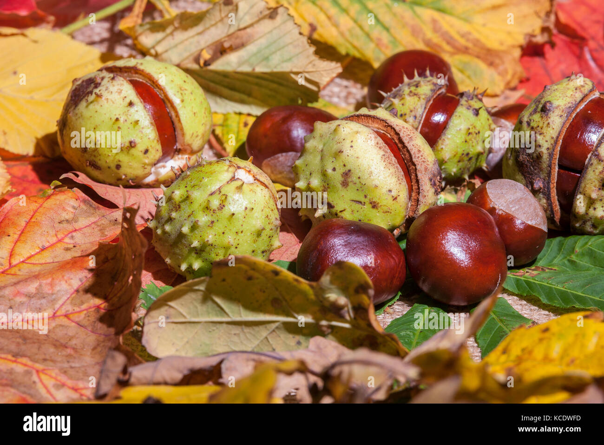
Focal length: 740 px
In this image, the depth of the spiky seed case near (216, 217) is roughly 23.8 centimeters.
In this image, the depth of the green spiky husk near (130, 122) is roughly 27.0 centimeters.
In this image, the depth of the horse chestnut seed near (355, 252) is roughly 23.3 centimeters.
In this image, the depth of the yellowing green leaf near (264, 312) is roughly 20.5 centimeters.
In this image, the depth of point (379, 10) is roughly 36.7 centimeters.
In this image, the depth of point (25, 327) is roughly 21.2 centimeters.
